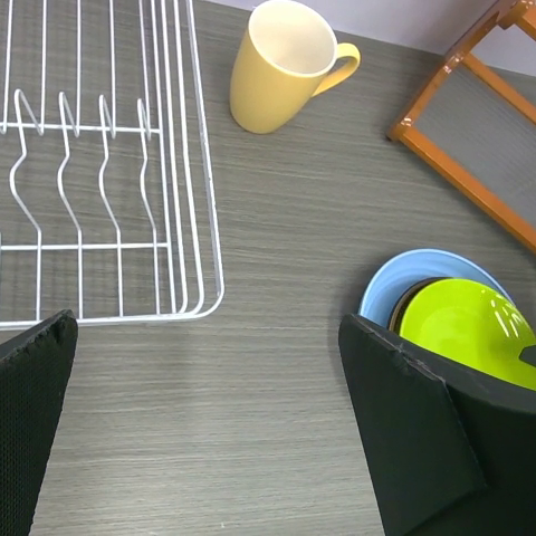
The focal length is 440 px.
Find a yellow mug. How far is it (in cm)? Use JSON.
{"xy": [289, 53], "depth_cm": 40.6}
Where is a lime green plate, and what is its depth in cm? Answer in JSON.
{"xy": [458, 318], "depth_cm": 42.3}
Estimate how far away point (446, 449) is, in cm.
8.4
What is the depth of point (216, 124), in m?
0.440
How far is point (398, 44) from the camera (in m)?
0.545
